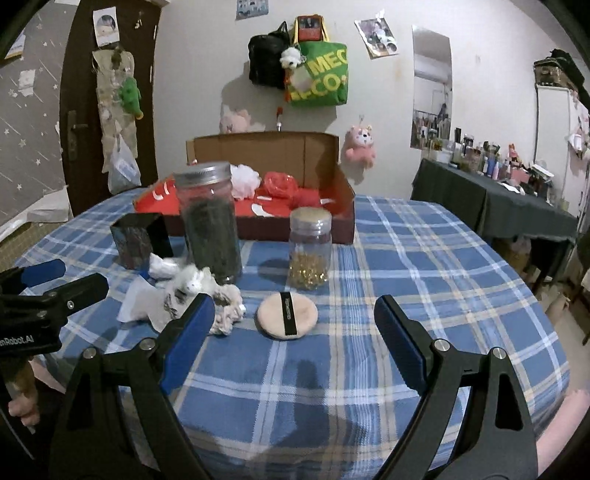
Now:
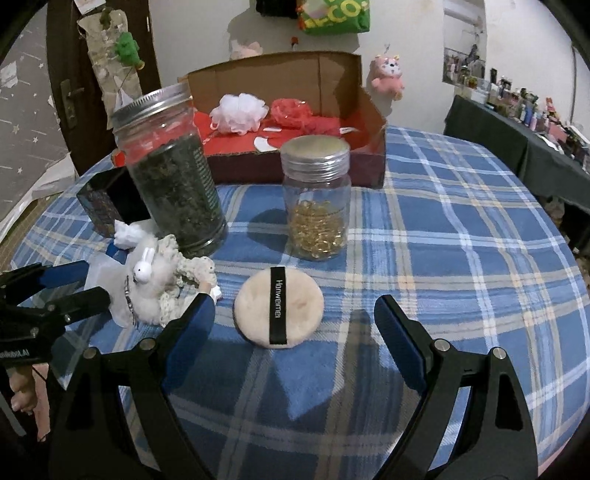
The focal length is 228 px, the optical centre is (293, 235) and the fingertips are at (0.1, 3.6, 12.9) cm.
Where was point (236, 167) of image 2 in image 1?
[246, 227]
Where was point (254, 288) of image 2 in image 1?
[270, 303]
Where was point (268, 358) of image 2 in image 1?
[284, 345]
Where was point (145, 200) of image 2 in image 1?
[190, 240]
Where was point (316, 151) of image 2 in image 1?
[311, 216]
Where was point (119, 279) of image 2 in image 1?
[158, 298]
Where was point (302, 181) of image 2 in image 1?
[303, 235]
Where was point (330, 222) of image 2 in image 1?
[318, 264]
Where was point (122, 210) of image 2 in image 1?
[154, 247]
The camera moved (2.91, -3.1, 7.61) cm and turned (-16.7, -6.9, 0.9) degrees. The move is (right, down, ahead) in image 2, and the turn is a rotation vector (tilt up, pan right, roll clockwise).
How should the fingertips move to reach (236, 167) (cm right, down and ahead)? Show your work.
Same point in image 1: (246, 227)
Lens distortion: small
Corrected for the turn = (246, 227) rotated by (16.7, 6.9, -0.9) degrees = (272, 159)
Shift in x = 272 - 236 = 36 px
Pixels from centre = 272 - 293 = -21 px
Depth = (focal length * move right - pixels from centre * move ahead) / shift = (228 * 2.91 - (-21) * 7.61) / 36 = (663.48 - (-159.81)) / 36 = 823.29 / 36 = 22.9 cm
Right of the camera ~ -6.0 cm
Down from the camera ~ -7.2 cm
Offset = (right, down, depth) - fingertips = (-6.0, -7.2, 22.9) - (0.1, 3.6, 12.9) = (-6.1, -10.8, 10.0) cm
Between the fingers? no
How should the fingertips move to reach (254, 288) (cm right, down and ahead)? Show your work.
Same point in image 1: (270, 303)
Lens distortion: small
Corrected for the turn = (270, 303) rotated by (16.7, 6.9, -0.9) degrees = (299, 235)
Shift in y = 235 - 288 = -53 px
Pixels from centre = 235 - 235 = 0 px
Depth = (focal length * move down - pixels from centre * move ahead) / shift = (228 * (-3.1) - 0 * 7.61) / (-53) = (-706.8 - 0) / (-53) = -706.8 / (-53) = 13.3 cm
Right of the camera = (x - centre x) * depth / focal length = (254 - 293) * 13.3 / 228 = -2.3 cm
Down from the camera = (y - centre y) * depth / focal length = (288 - 235) * 13.3 / 228 = 3.1 cm
Offset = (right, down, depth) - fingertips = (-2.3, 3.1, 13.3) - (0.1, 3.6, 12.9) = (-2.4, -0.5, 0.4) cm
Between the fingers? maybe
